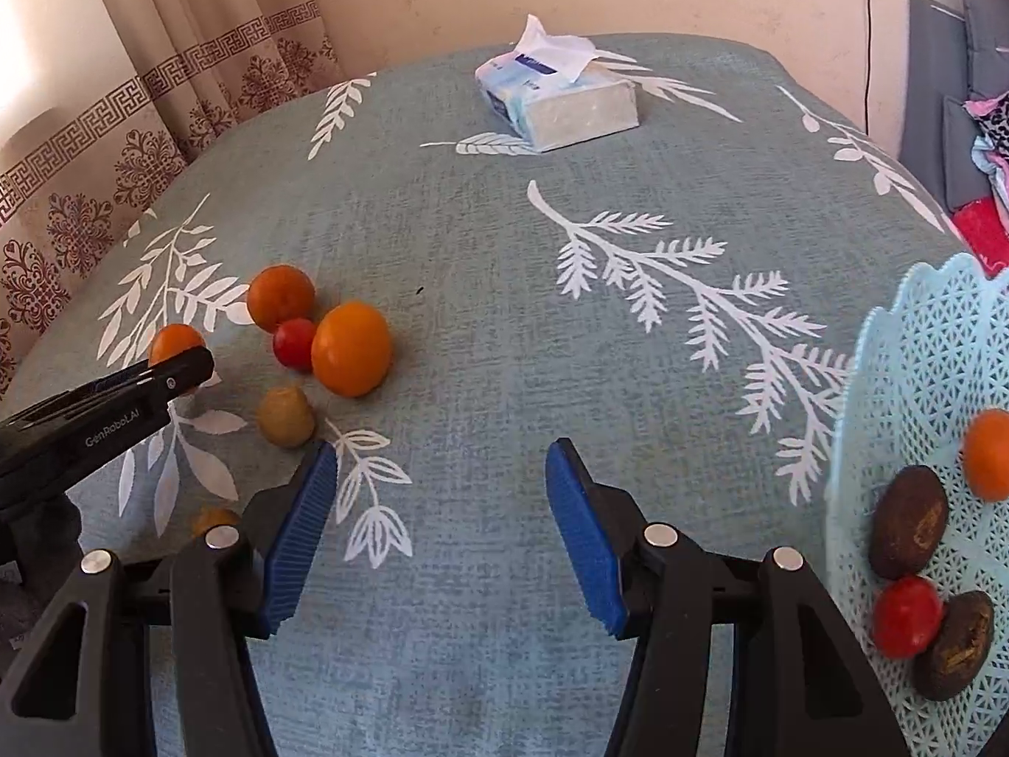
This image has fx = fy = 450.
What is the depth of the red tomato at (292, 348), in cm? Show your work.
Real size ≈ 2.5 cm
Opposite edges: (290, 367), (296, 318)
Size in the image = √((296 - 290)² + (367 - 318)²) = 49 px
Depth = focal length · real size / size in the image = 450 · 2.5 / 49 = 23.0 cm
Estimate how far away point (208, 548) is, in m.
0.07
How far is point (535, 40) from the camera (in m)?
0.33
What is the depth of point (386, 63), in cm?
100.5
